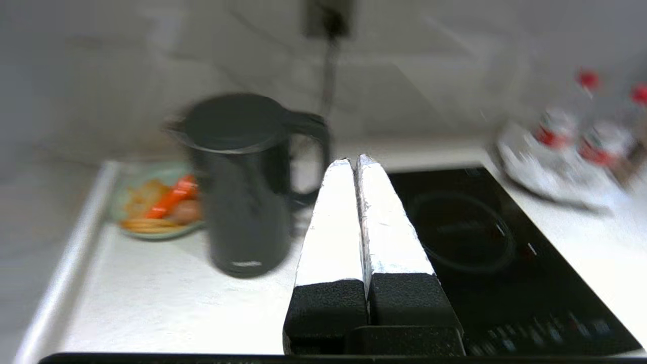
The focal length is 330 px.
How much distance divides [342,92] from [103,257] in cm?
50.5

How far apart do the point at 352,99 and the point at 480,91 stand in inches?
11.36

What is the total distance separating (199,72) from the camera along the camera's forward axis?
0.57 metres

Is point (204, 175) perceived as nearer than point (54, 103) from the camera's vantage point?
Yes

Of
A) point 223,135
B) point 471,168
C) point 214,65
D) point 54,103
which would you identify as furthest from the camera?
point 471,168

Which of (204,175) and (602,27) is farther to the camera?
(602,27)

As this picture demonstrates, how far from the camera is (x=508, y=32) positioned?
0.63 metres

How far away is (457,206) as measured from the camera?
2.108ft

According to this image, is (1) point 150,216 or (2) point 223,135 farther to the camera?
(1) point 150,216

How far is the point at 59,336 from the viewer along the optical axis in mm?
415

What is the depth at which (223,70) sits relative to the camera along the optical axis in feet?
1.90

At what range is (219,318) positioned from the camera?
0.45 meters

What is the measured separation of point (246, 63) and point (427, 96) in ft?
1.23

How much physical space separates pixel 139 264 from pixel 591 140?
0.84 meters

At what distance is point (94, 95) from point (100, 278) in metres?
0.31

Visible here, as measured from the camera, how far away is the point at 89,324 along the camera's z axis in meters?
0.44

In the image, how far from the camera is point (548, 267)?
54.6 cm

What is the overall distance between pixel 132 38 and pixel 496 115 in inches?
29.63

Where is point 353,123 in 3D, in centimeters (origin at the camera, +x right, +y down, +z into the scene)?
(6.5, -13.5, 70.5)

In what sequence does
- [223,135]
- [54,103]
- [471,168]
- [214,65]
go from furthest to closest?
1. [471,168]
2. [214,65]
3. [54,103]
4. [223,135]

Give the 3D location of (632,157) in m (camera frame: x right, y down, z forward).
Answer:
(0.676, -0.062, 0.711)

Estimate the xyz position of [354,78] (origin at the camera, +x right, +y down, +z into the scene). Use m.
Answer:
(0.061, -0.208, 0.633)

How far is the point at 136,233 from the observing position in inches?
20.80
